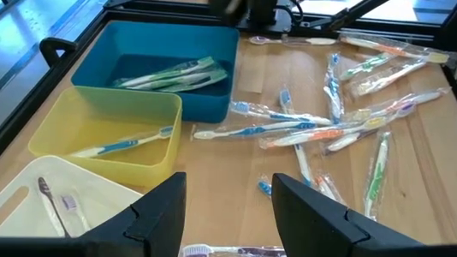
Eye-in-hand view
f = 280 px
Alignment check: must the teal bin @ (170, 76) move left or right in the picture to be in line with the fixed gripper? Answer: Right
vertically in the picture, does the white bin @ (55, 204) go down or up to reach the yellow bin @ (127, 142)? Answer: Up
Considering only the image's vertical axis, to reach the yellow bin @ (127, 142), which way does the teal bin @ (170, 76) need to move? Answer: Down
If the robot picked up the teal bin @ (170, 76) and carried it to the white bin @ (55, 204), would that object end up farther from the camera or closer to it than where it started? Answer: Closer
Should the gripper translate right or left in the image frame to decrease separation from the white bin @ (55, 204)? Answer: Left
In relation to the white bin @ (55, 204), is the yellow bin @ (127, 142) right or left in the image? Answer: Right
